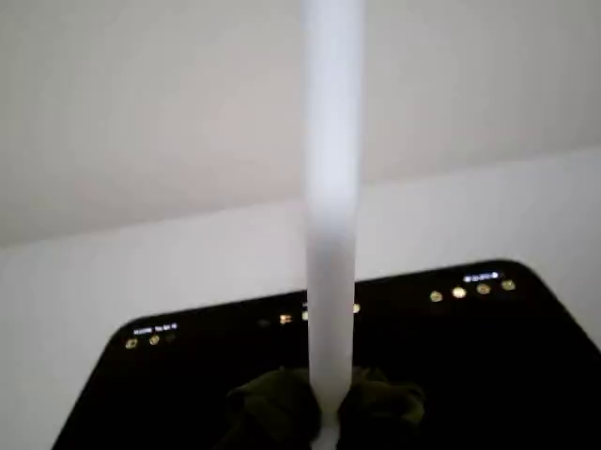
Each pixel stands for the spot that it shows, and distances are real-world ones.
**Quick check: how far is the spot at pixel 221,322 from the spot at pixel 163,190?**
Best guess: 11.3 cm.

**Along the optical axis, what's the offset from the spot at pixel 221,322 to the spot at pixel 547,134?**
Around 4.9 cm, I think.

**How far away from the viewer does the spot at pixel 189,153 sit?**
It's about 19.9 cm away.

**If you measured from the camera, would the spot at pixel 44,379 or the spot at pixel 140,189 be closer?**
Closer: the spot at pixel 44,379

**Given 9 cm, is the spot at pixel 163,190 nearer the camera than that?**
no

**Is the gap between the camera and the spot at pixel 238,199 smaller than 30 cm?**
yes

**Could you work out the distance between the spot at pixel 140,189 and the spot at pixel 238,199?**
6.5 cm

